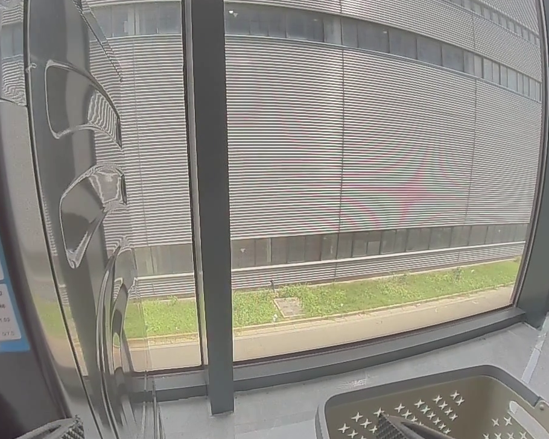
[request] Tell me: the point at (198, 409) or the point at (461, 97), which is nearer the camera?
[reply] the point at (198, 409)
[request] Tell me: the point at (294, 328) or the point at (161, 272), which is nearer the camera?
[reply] the point at (161, 272)
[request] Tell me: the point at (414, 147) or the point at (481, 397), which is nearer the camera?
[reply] the point at (481, 397)
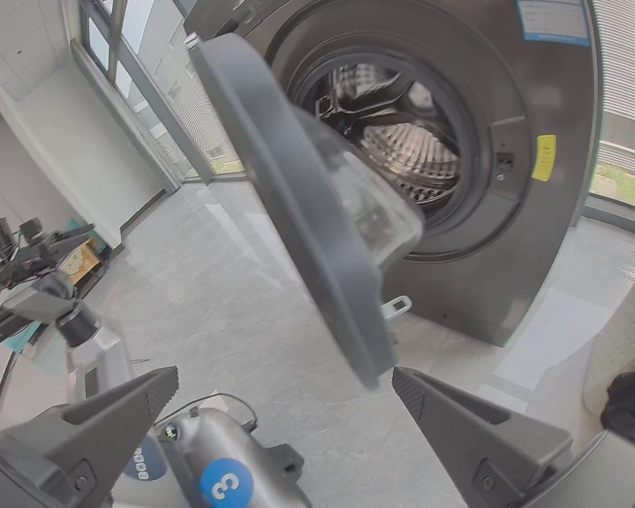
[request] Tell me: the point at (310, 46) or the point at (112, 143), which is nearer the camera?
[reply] the point at (310, 46)
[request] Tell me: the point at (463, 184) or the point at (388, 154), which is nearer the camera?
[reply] the point at (463, 184)
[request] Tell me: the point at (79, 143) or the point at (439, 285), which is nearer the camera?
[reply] the point at (439, 285)
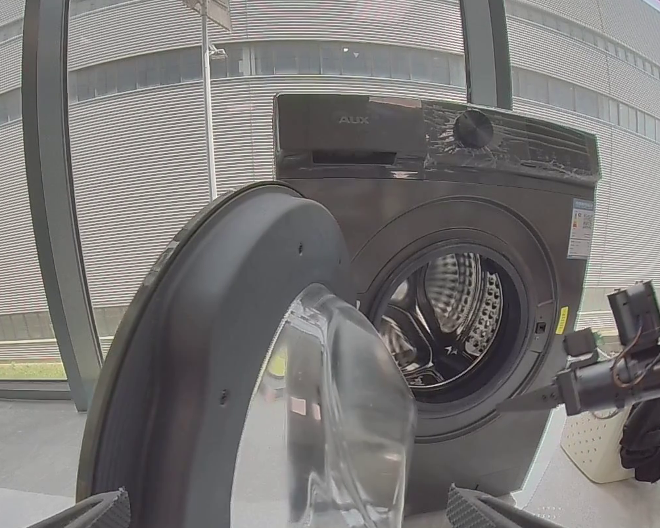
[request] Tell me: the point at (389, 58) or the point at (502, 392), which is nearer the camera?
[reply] the point at (502, 392)
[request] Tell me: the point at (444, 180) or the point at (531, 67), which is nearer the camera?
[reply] the point at (444, 180)
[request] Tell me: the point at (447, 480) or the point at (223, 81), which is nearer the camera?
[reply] the point at (447, 480)
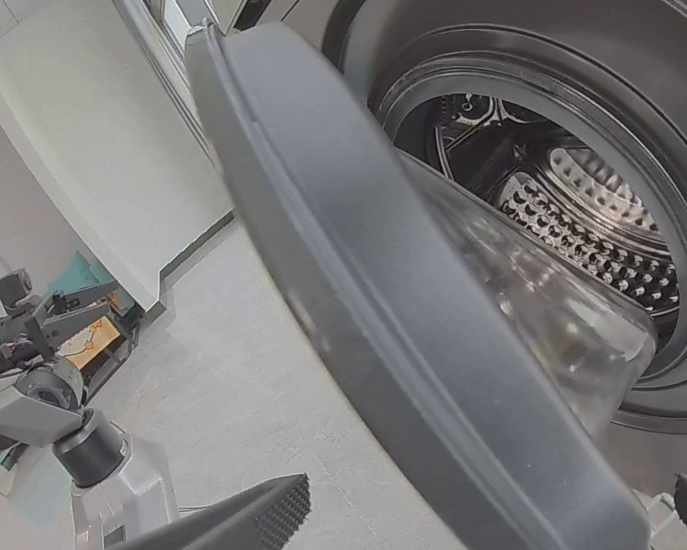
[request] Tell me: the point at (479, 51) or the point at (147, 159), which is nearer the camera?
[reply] the point at (479, 51)
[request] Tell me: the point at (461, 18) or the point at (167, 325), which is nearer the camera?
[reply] the point at (461, 18)
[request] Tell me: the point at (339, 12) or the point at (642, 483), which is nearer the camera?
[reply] the point at (339, 12)
